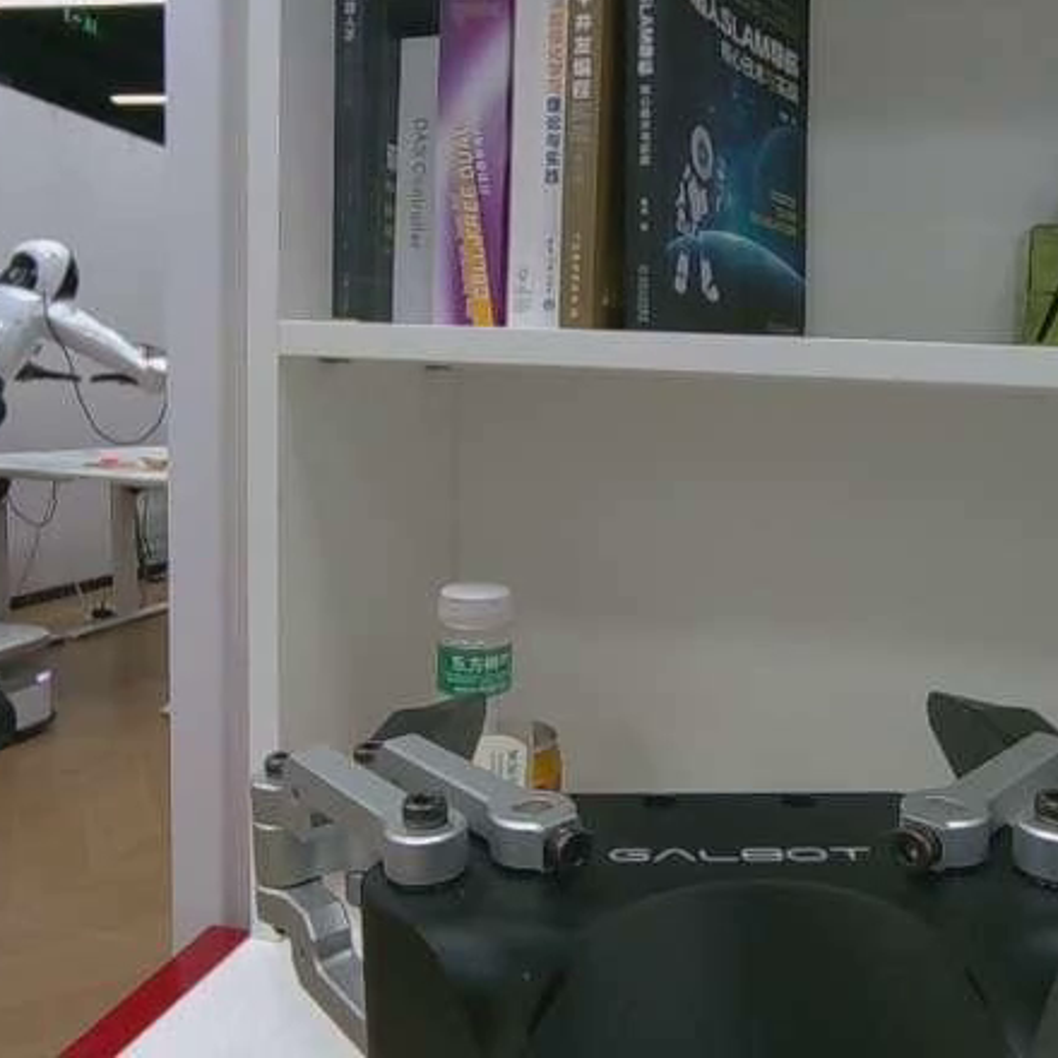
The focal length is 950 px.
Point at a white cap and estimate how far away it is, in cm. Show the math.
Position in the image: (477, 607)
Opposite edges: (438, 607), (513, 607)
Size in the image = 513 - 438 = 75 px
Actual size ≈ 4.1 cm
Depth = focal length * actual size / size in the image = 950 * 4.1 / 75 = 51.9 cm
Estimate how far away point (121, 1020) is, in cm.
63.5
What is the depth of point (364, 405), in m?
0.580
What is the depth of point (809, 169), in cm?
65.1
